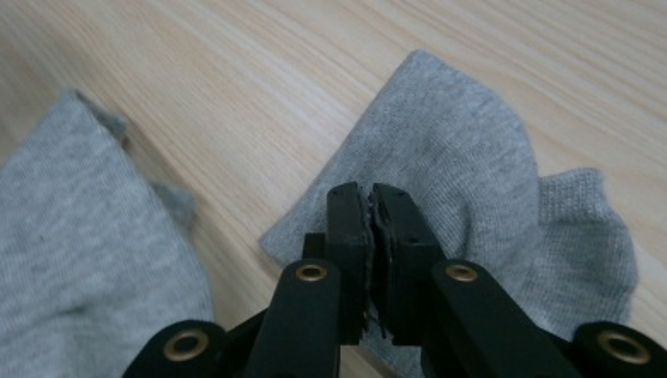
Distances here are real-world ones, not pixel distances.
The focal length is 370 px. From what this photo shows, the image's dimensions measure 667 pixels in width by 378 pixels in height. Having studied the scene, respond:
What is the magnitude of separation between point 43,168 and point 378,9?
0.459ft

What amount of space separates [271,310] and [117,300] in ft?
0.183

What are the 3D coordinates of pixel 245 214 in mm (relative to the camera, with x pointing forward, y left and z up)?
(121, 28, -8)

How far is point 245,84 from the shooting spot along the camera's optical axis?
14.4 centimetres

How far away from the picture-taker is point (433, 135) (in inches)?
4.33

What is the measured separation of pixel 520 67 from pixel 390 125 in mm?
84

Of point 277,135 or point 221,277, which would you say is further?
point 277,135

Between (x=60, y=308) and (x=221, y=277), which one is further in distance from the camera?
(x=221, y=277)

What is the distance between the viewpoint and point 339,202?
8.6 centimetres

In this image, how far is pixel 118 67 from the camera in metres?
0.147

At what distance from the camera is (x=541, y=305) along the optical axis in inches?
3.64

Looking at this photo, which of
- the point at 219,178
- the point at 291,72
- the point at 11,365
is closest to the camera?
the point at 11,365

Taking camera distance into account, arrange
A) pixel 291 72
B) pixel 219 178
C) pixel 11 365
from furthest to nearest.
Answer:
1. pixel 291 72
2. pixel 219 178
3. pixel 11 365

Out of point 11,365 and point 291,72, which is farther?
point 291,72

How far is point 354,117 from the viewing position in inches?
5.46

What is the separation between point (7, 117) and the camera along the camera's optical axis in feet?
0.443

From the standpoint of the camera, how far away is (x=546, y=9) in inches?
6.61

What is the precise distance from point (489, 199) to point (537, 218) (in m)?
0.013

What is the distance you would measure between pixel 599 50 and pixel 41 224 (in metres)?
0.211

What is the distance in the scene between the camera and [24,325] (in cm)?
8.9

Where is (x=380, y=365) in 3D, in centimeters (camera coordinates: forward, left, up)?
(9.0, -1.2, -4.3)

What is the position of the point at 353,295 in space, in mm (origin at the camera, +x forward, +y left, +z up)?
(72, -4, -21)

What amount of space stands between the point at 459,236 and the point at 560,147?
7.0cm
